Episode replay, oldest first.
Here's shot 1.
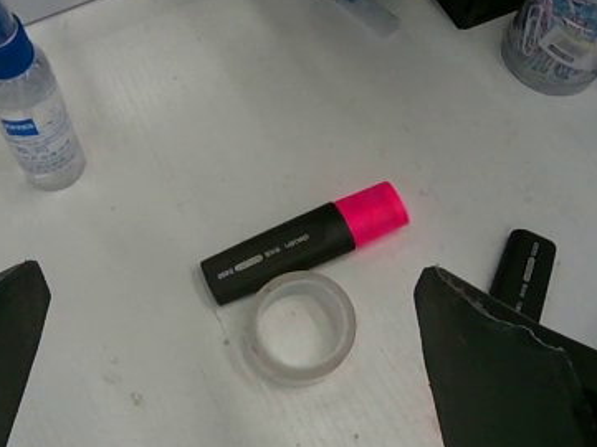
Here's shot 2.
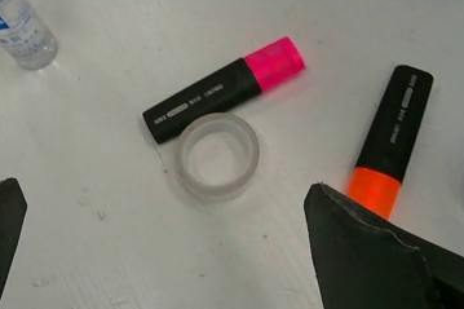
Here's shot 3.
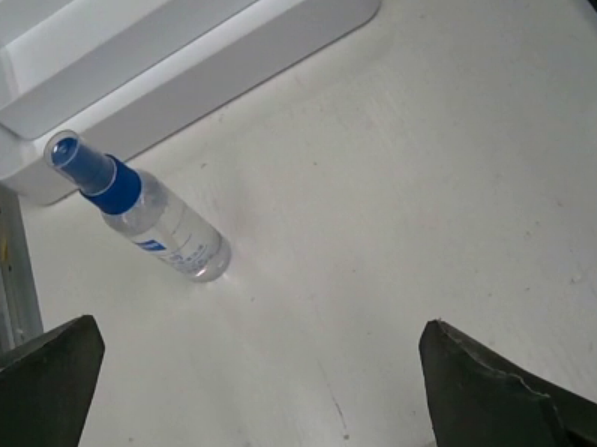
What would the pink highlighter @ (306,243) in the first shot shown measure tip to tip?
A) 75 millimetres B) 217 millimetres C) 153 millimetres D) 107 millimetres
D)
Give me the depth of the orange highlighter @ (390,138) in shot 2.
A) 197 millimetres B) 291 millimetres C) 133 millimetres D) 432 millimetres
B)
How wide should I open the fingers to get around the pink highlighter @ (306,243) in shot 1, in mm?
26 millimetres.
